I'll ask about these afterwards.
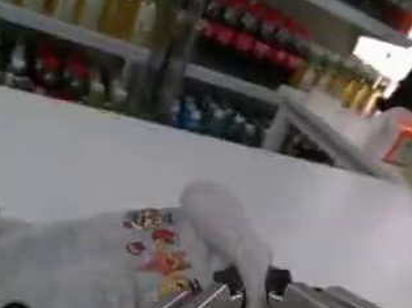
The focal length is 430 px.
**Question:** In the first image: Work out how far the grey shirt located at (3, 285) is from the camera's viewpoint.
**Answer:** In camera coordinates, the grey shirt located at (3, 285) has a depth of 0.25 meters.

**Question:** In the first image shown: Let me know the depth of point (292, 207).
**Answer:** The camera is separated from point (292, 207) by 0.53 meters.

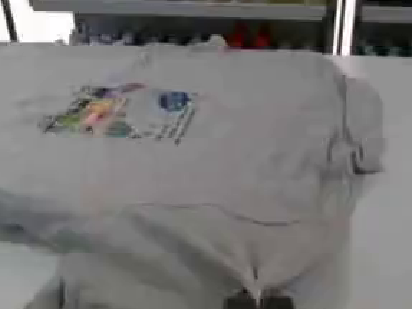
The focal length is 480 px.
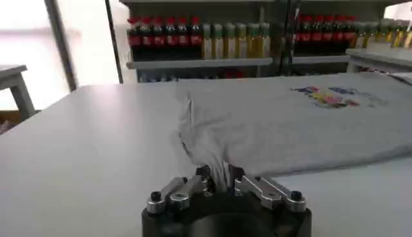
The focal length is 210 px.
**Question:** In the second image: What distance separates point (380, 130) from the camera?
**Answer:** The camera is separated from point (380, 130) by 0.45 meters.

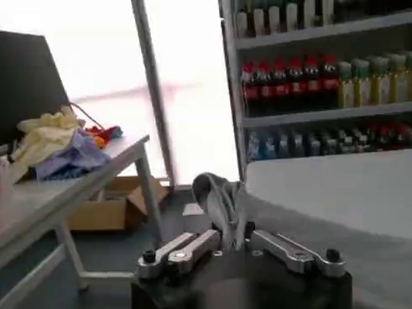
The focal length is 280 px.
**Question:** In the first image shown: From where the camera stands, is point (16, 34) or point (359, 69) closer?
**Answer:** From the camera's viewpoint, the closer of point (16, 34) and point (359, 69) is point (16, 34).

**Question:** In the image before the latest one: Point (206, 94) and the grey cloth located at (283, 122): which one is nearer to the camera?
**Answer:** Comparing how far point (206, 94) and the grey cloth located at (283, 122) are from the camera, the nearer is the grey cloth located at (283, 122).

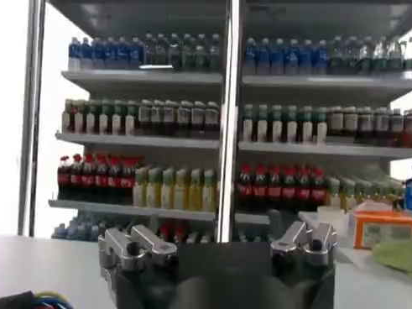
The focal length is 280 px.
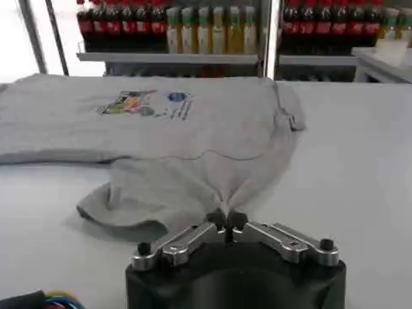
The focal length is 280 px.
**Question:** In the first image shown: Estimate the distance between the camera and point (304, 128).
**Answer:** From the lens, point (304, 128) is about 1.25 meters away.

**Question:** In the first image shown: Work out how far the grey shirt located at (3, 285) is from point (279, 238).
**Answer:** Straight-line distance, the grey shirt located at (3, 285) to point (279, 238): 0.28 meters.

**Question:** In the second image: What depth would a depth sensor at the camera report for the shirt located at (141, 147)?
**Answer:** The depth at the shirt located at (141, 147) is 0.43 meters.

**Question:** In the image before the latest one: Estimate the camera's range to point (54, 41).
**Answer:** In camera coordinates, point (54, 41) has a depth of 2.21 meters.

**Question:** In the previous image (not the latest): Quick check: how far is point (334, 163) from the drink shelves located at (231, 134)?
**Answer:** Between point (334, 163) and the drink shelves located at (231, 134), the distance is 0.79 meters.

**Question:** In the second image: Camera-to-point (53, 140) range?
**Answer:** The distance between the lens and point (53, 140) is 0.45 meters.

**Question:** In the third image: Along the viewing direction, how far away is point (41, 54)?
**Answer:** The depth of point (41, 54) is 1.80 meters.

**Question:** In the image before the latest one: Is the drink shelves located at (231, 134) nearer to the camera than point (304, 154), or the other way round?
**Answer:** Of point (304, 154) and the drink shelves located at (231, 134), the lower depth value goes to the drink shelves located at (231, 134).

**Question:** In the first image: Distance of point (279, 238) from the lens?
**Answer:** Point (279, 238) is at a depth of 0.45 meters.

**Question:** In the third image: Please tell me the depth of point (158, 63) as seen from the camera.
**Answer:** Seen from the camera, point (158, 63) lies at a depth of 1.26 meters.

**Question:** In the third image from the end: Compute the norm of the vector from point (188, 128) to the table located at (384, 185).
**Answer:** The distance from point (188, 128) to the table located at (384, 185) is 1.73 meters.

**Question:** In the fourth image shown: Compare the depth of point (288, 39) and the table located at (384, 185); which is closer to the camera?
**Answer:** In the depth comparison of point (288, 39) and the table located at (384, 185), the closer one is the table located at (384, 185).

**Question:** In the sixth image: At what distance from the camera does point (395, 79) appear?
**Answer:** Along the camera's viewing axis, point (395, 79) is 0.81 meters out.

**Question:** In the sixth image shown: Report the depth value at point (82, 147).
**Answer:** The distance from the camera to point (82, 147) is 0.33 meters.

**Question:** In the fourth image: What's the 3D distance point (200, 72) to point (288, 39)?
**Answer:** The Euclidean distance from point (200, 72) to point (288, 39) measures 0.84 meters.

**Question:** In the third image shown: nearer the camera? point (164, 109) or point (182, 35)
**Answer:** Comparing point (164, 109) and point (182, 35), the smaller distance from the camera belongs to point (164, 109).

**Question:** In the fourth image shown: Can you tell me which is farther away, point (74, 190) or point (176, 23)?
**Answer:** Of point (74, 190) and point (176, 23), the one with the larger depth is point (176, 23).

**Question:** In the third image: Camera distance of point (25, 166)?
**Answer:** Judging by eye, point (25, 166) is 0.24 meters from the camera.

